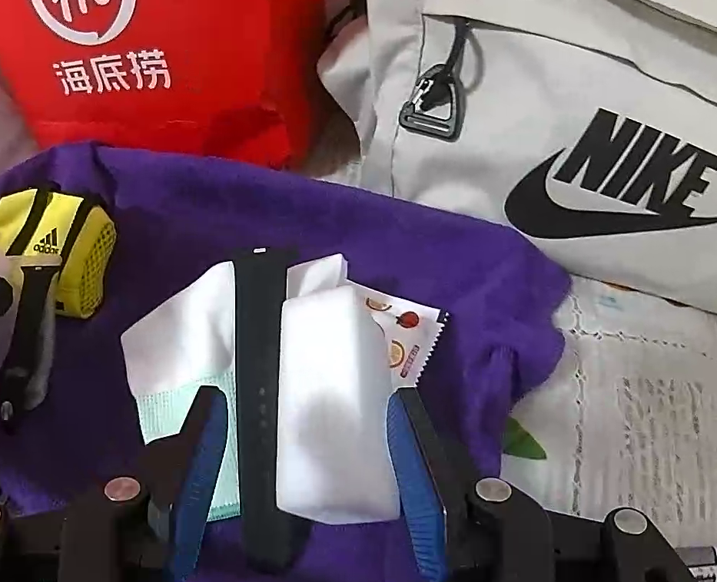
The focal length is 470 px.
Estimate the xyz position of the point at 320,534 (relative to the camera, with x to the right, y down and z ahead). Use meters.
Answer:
(-0.013, 0.097, 0.170)

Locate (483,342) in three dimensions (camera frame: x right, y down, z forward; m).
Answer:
(0.056, 0.023, 0.204)

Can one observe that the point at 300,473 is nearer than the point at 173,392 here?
Yes

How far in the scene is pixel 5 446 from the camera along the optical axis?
7.08 inches

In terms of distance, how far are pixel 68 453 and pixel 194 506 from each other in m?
0.161

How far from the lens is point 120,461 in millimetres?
187

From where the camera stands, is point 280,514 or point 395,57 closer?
point 280,514

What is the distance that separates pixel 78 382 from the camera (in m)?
0.209

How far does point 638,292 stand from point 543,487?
5.55 inches

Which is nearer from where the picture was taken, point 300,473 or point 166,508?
point 166,508

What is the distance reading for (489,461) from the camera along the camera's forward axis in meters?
0.166

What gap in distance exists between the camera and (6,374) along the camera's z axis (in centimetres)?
19.8

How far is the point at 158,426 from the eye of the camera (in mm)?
175

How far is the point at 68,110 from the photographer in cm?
27.5

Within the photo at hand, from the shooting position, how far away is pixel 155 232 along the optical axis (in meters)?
0.274

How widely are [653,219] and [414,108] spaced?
140 millimetres

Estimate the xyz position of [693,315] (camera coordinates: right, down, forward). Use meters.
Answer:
(0.215, 0.017, 0.247)

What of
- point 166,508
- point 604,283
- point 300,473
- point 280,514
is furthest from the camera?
point 604,283

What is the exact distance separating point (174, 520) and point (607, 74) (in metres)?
0.242

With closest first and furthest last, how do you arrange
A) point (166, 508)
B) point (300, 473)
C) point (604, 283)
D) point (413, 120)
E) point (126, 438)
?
1. point (166, 508)
2. point (300, 473)
3. point (126, 438)
4. point (413, 120)
5. point (604, 283)

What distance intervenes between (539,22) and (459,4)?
0.042m

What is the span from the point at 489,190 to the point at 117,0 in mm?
231

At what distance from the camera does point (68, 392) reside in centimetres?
20.5
